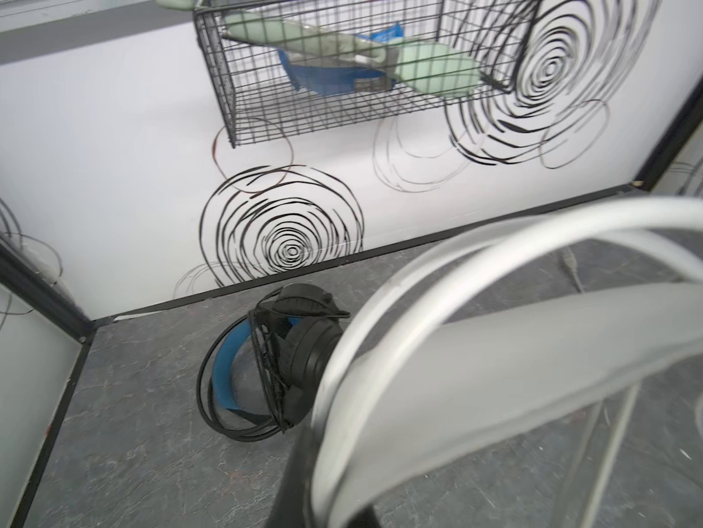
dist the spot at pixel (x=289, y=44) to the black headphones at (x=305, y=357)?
Approximately 11.4 inches.
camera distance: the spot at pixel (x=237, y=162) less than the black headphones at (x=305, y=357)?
no
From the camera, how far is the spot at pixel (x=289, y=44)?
Depth: 8.4 inches.
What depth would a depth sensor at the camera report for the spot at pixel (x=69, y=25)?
11.6 inches or so.
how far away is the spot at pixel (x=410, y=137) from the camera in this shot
Its depth is about 19.9 inches.
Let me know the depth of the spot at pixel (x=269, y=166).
Roughly 18.6 inches.
